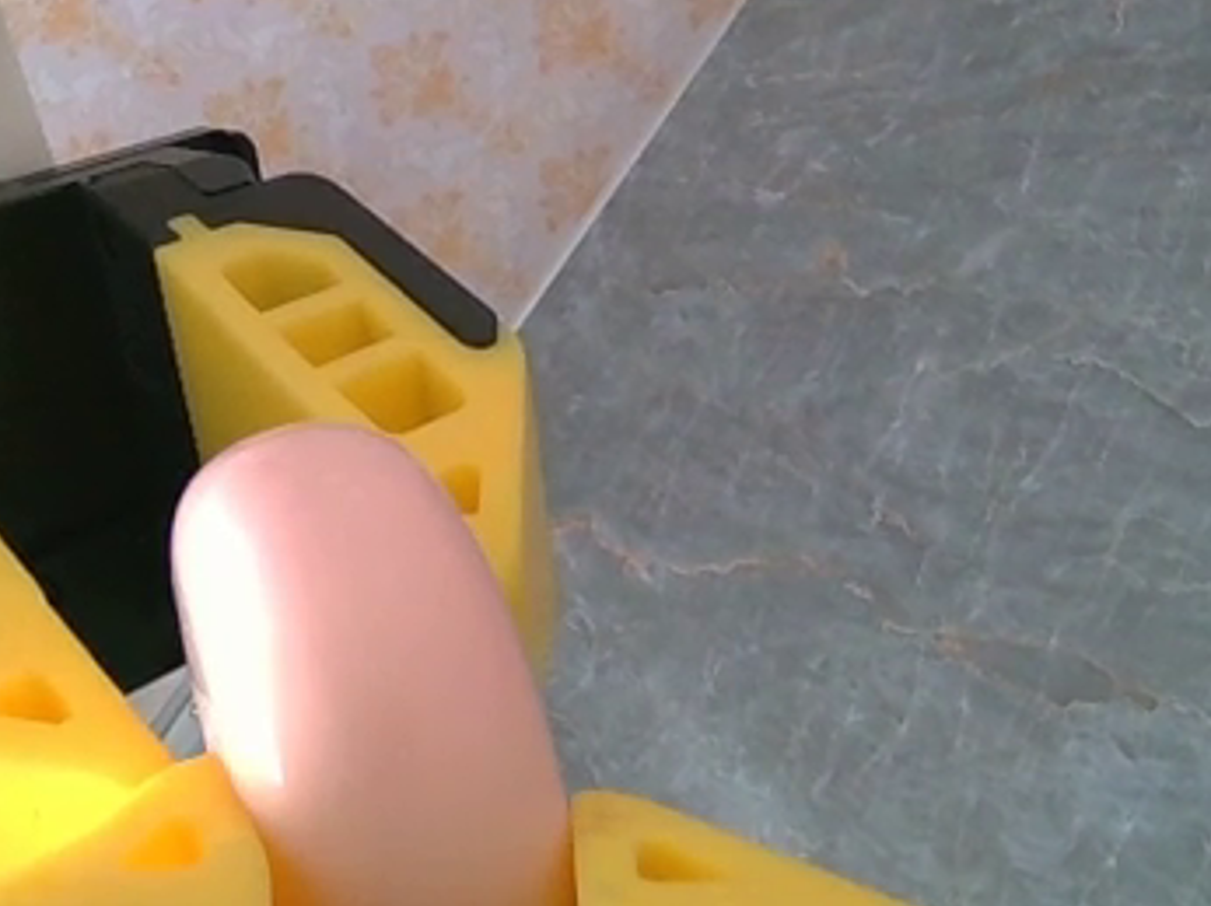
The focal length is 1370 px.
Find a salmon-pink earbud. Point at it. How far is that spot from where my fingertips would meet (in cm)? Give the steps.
Where the fingertips would meet: at (446, 856), depth ≈ 9.3 cm
Salmon-pink earbud: at (369, 694), depth ≈ 8.1 cm
Ahead = object depth - fingertip depth = 8.1 - 9.3 = -1.2 cm
Right of the fingertips ≈ -0.5 cm
Down from the fingertips ≈ -1.4 cm
Total distance = √(ahead² + right² + down²) = √((-1.2)² + (-0.5)² + (-1.4)²) = 1.9 cm
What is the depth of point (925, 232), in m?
0.523
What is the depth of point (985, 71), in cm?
53.7
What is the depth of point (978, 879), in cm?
39.1
